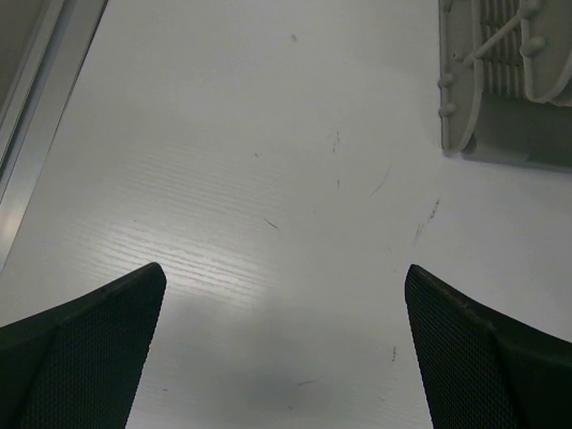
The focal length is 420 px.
Point (200, 180) sits 339 mm from the camera.
The distance between the lens and point (436, 356) is 109 mm.
Comparing point (569, 73) and point (355, 181), the more distant object is point (355, 181).
The distance from the camera to point (55, 94) comes out to 342 mm.
The distance between the lens and point (186, 157) is 341 mm.
Point (533, 136) has a depth from the camera of 399 mm.
The Euclidean distance from point (186, 157) to point (355, 181) measures 142 mm.
